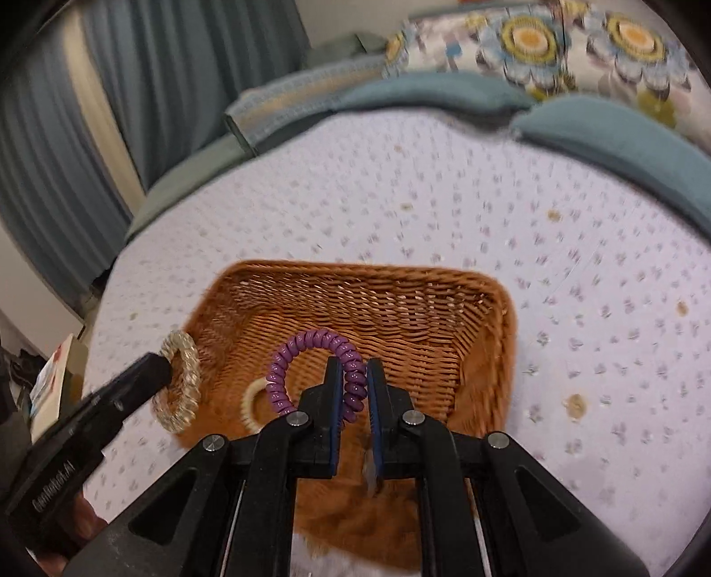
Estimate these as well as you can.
the surface at 564,316 observed depth	20.8 centimeters
range to the surface at 502,203	33.6 centimeters
the surface at 535,405 camera range	16.2 centimeters
the surface at 588,298 → the surface at 244,382 length	36.6 centimeters
